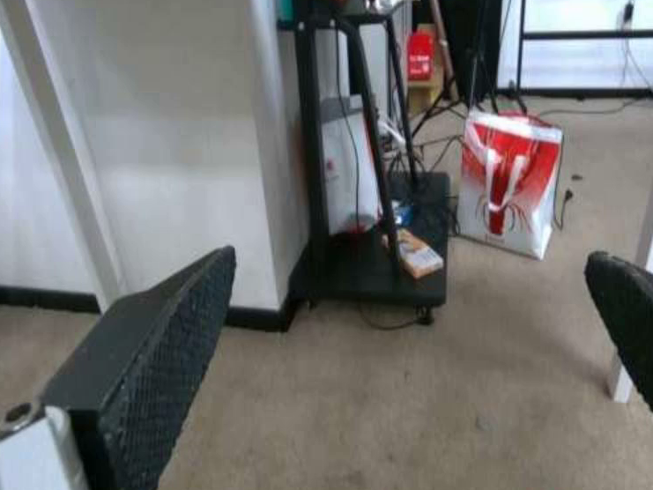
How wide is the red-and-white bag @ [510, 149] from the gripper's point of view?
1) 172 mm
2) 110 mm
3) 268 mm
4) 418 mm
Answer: 3) 268 mm
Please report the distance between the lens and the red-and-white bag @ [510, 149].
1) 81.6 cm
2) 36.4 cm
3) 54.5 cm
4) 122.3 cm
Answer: 4) 122.3 cm
